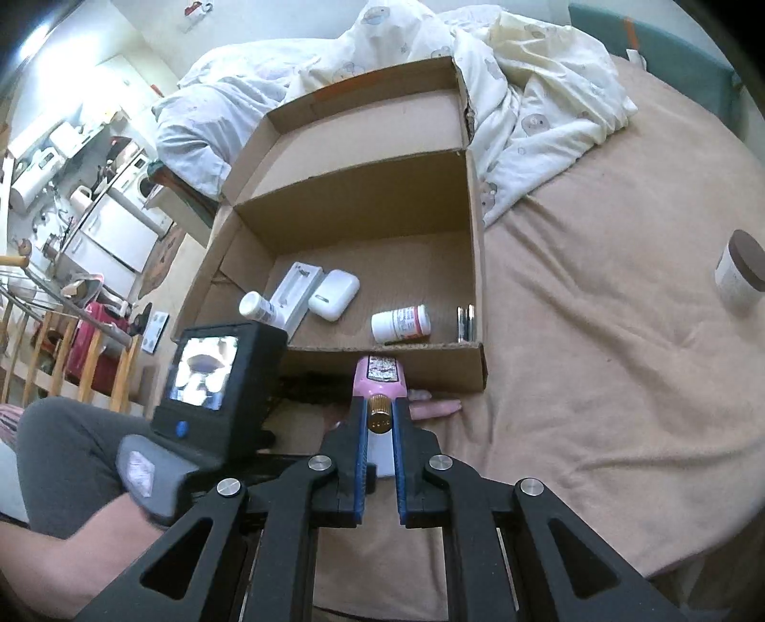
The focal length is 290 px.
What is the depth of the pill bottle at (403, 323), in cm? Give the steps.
Actual size ≈ 5.0 cm
Endpoints: (371, 329), (429, 319)
Size in pixels = √((429 - 371)² + (329 - 319)²) = 59 px
Depth = focal length × actual size / size in pixels = 290 × 5.0 / 59 = 24.6 cm
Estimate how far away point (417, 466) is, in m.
0.079
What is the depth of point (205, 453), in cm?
11.7
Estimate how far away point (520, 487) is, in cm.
6.4
